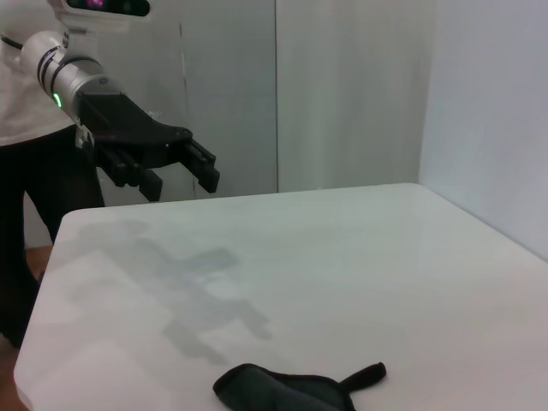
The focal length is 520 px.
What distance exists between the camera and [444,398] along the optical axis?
420 millimetres

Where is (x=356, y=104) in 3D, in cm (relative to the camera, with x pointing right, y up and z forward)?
(19.1, 25.5, 129.0)

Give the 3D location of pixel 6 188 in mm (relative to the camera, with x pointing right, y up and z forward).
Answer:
(-666, 45, 1276)

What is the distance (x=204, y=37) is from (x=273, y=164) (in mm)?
486

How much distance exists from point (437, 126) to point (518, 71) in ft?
0.608

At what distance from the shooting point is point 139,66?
1696mm

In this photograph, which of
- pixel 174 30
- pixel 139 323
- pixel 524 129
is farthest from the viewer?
pixel 174 30

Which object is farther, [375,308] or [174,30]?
[174,30]

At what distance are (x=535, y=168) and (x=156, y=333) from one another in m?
0.489

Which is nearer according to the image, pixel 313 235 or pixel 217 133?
pixel 313 235

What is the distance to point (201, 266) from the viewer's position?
0.618 metres

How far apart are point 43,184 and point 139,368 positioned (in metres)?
1.009

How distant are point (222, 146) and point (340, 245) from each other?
1.191 m

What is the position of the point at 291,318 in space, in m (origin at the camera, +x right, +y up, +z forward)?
(0.012, -0.111, 0.520)

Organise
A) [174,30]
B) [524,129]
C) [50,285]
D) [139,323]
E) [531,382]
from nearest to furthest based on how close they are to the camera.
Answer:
[531,382] → [139,323] → [50,285] → [524,129] → [174,30]

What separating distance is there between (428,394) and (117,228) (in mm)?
465

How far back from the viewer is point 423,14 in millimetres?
1027

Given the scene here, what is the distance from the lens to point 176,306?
538 mm

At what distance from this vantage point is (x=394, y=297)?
0.559 m

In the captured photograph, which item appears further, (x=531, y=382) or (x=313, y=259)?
(x=313, y=259)

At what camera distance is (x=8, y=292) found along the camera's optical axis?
139.5 cm

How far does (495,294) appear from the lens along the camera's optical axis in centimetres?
57.0

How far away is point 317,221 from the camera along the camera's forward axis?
743mm
